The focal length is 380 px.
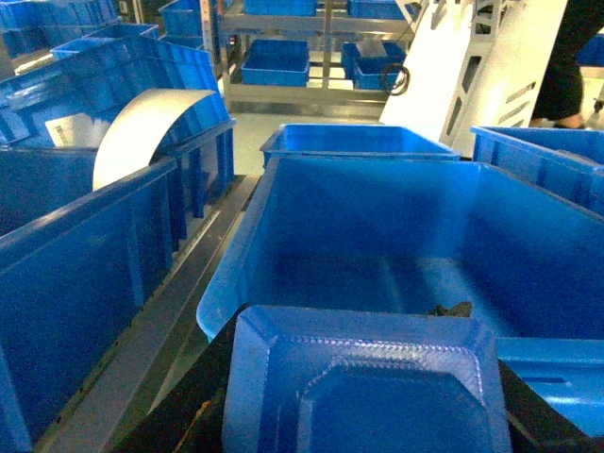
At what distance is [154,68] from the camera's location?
1.899ft

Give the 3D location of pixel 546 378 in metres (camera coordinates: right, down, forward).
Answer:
(0.106, 0.065, 0.172)

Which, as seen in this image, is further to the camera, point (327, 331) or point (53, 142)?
point (53, 142)

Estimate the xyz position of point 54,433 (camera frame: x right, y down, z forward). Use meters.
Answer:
(-0.195, 0.151, 0.289)

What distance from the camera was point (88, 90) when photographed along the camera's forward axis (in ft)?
1.78

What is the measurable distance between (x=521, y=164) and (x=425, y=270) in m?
0.35

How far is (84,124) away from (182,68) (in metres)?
0.22

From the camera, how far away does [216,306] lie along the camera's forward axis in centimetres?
19.1

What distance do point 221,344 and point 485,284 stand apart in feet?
1.74

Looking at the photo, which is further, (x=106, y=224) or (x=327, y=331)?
(x=106, y=224)

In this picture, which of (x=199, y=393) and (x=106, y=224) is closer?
(x=199, y=393)

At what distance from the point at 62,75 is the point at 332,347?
630mm

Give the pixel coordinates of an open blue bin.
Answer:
[396, 245]

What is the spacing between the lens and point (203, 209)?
2.392 ft

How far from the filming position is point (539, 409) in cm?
6.2

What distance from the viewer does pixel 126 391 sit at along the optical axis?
32.3 cm

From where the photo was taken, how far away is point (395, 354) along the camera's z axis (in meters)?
0.06

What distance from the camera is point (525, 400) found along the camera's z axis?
6.3 cm
